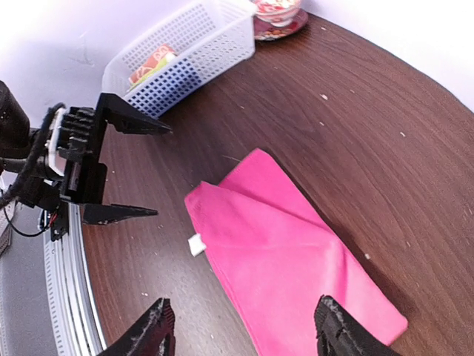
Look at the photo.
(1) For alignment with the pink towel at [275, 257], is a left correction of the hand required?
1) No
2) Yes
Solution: 1
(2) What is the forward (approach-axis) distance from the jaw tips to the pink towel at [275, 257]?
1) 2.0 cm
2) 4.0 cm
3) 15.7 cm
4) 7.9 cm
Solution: 3
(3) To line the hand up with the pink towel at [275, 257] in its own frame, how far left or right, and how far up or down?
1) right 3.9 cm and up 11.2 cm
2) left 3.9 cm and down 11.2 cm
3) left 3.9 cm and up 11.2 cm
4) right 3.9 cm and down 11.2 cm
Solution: 4
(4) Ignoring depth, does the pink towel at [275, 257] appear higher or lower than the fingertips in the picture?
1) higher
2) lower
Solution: 1
